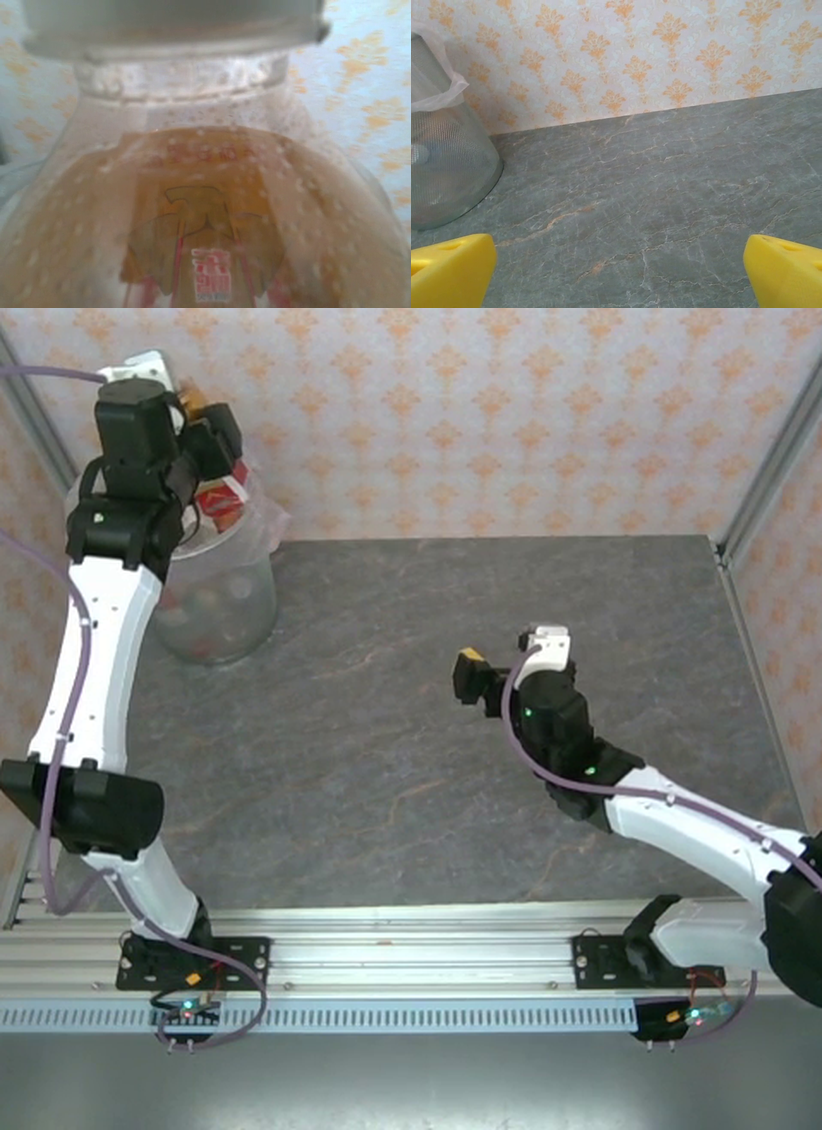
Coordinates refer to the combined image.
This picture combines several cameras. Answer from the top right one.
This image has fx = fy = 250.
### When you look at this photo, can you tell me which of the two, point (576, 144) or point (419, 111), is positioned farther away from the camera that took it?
It's point (576, 144).

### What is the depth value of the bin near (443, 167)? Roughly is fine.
Close to 41cm.

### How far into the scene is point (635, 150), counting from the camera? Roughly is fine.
Maybe 47cm.

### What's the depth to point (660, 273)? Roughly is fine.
Depth: 29cm.

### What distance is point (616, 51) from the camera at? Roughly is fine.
That's 48cm.

